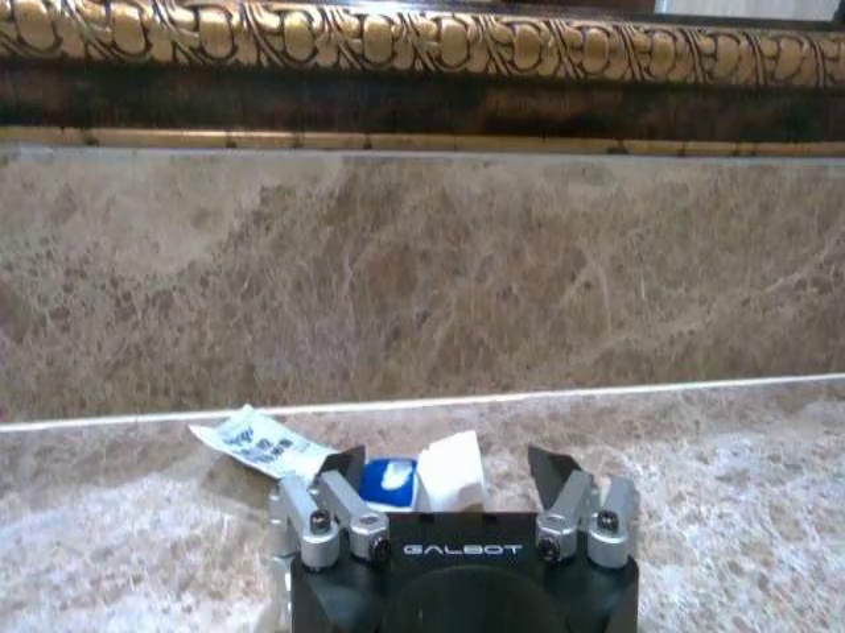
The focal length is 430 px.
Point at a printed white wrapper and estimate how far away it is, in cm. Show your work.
Position in the image: (251, 435)
Edges: (249, 465), (273, 419)
Apparent span = √((273 - 249)² + (465 - 419)²) = 52 px
Physical span ≈ 2.8 cm
Depth = focal length · physical span / apparent span = 430 · 2.8 / 52 = 23.2 cm
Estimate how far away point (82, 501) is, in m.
0.214
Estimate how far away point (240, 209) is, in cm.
24.1
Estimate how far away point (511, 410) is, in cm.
28.4
